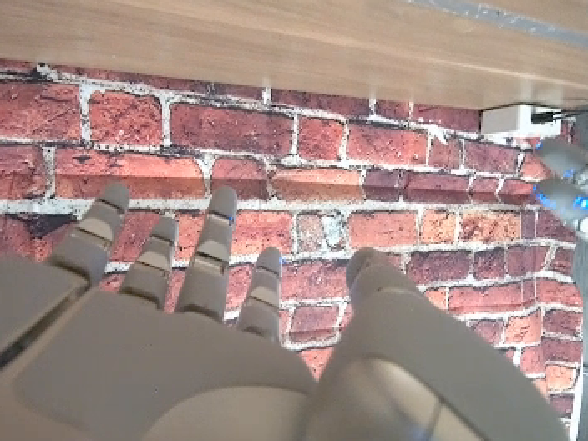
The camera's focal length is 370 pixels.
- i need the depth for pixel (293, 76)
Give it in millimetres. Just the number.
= 484
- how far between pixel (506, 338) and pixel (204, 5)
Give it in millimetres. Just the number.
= 886
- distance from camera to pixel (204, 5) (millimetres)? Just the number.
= 288
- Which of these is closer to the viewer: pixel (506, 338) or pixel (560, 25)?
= pixel (560, 25)
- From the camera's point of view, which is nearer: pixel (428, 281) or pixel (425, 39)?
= pixel (425, 39)
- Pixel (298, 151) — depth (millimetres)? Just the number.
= 568
